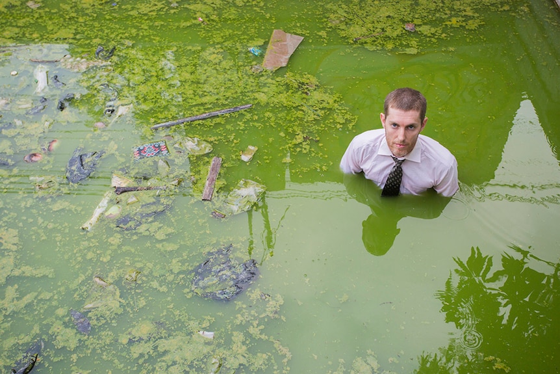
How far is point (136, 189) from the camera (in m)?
2.971
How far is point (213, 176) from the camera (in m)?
3.035
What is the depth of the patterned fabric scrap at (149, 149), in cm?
320.7
